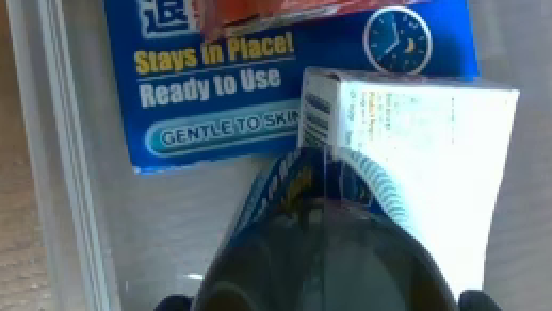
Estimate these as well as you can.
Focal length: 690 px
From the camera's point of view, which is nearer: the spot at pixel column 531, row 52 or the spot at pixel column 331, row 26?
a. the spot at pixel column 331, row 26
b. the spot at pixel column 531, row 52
a
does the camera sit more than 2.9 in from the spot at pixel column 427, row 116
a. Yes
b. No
a
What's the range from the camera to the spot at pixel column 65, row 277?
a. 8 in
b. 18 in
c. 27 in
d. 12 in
a
